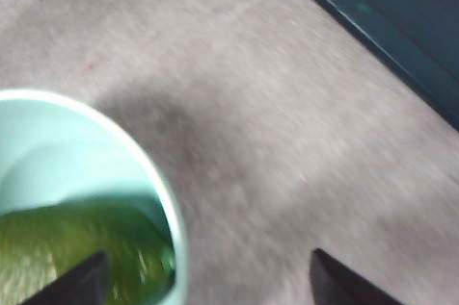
The move that takes the tool tip to the teal bowl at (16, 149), in its own frame, is 8.0 cm left, 1.1 cm up and 6.7 cm forward.
